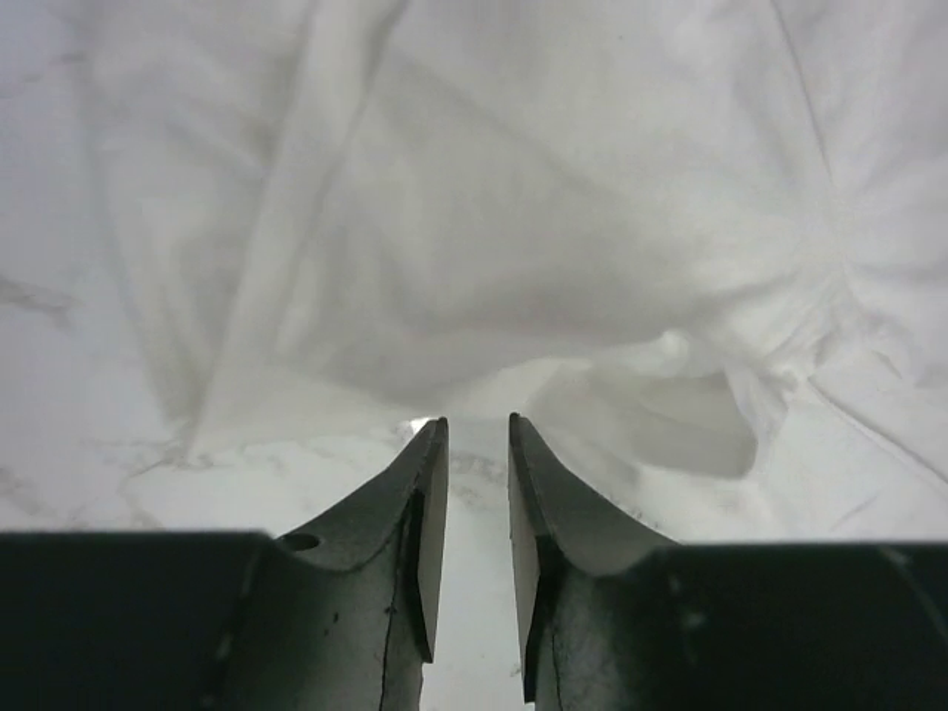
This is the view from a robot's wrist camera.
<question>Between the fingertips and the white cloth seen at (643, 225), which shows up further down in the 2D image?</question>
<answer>The fingertips.</answer>
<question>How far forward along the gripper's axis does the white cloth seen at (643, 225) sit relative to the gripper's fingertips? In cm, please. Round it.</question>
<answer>7</answer>
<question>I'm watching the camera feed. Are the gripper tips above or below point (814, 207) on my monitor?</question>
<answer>Below.</answer>
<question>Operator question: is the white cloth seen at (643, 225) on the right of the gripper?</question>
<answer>Yes.</answer>
